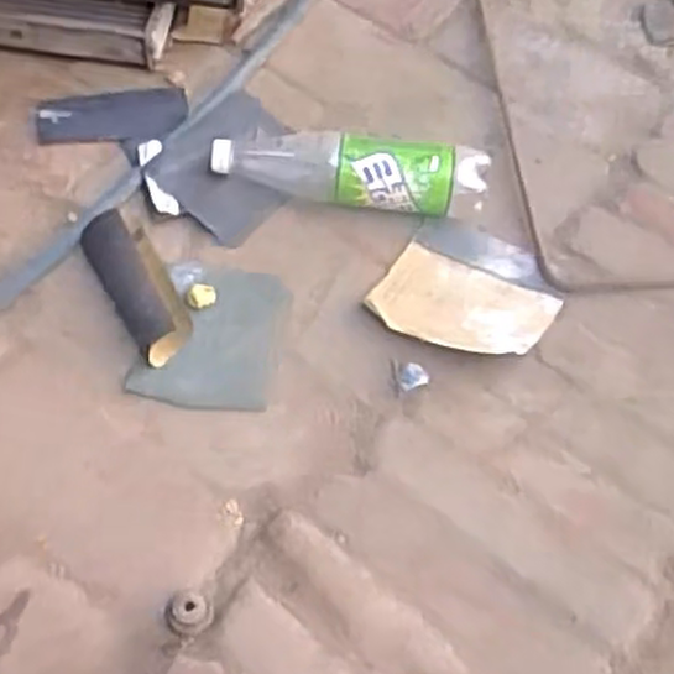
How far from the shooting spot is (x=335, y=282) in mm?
812

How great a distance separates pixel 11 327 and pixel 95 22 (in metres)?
0.316

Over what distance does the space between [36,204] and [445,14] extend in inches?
18.06

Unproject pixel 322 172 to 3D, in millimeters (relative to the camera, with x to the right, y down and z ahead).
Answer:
(-13, -146, 849)

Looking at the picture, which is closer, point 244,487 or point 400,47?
point 244,487

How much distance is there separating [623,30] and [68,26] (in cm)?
55.1

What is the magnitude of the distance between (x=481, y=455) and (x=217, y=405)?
204 mm

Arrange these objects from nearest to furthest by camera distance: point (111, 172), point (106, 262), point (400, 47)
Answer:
point (106, 262), point (111, 172), point (400, 47)

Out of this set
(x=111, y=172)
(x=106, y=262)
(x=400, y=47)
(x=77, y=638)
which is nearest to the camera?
(x=77, y=638)

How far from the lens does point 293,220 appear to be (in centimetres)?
84.4

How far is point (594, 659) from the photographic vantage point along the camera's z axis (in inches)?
25.80

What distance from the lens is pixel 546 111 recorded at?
36.78 inches

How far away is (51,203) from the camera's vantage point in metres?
0.839

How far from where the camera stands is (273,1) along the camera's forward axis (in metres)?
0.986

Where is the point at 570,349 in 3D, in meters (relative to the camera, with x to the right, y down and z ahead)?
(0.187, 0.009, 0.782)

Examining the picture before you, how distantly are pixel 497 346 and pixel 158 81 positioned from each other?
0.425 m

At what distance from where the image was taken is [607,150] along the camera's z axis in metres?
0.906

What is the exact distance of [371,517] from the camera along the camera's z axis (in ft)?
2.291

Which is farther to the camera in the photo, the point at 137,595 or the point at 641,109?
the point at 641,109

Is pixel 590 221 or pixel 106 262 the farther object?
pixel 590 221

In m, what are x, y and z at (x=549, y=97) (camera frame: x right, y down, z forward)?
(0.208, -0.236, 0.945)

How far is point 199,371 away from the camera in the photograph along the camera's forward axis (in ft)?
2.507

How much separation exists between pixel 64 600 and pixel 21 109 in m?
0.474
